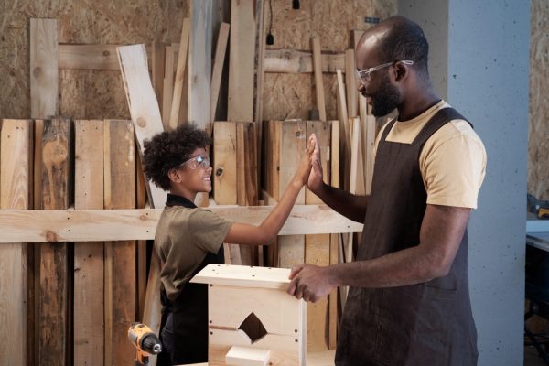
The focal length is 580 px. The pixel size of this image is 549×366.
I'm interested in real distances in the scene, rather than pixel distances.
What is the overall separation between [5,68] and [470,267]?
2.99m

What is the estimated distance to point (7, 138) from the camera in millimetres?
3094

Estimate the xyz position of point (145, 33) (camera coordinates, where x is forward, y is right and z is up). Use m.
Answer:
(3.61, -0.80, 0.93)

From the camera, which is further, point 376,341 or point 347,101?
point 347,101

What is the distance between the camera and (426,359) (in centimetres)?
189

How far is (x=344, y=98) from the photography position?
145 inches

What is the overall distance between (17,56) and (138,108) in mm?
884

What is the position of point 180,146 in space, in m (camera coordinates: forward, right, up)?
(2.62, -0.42, 0.16)

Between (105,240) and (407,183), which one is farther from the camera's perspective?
(105,240)

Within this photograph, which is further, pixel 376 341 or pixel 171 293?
pixel 171 293

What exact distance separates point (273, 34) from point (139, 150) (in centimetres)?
119

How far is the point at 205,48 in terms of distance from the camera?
11.1 feet

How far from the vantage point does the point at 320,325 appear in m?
3.45

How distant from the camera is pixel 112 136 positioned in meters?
3.17

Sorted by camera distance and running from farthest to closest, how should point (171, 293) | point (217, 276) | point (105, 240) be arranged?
1. point (105, 240)
2. point (171, 293)
3. point (217, 276)

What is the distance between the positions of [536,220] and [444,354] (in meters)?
2.24

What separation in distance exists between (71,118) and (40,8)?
26.6 inches

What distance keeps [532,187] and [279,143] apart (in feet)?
7.00

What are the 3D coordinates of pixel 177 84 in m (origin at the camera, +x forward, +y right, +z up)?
(3.37, -0.56, 0.57)

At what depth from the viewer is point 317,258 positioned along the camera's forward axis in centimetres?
344

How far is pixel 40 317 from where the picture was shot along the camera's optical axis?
3184mm

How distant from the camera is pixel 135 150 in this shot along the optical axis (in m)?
3.24

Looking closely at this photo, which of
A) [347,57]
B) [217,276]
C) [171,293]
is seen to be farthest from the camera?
[347,57]
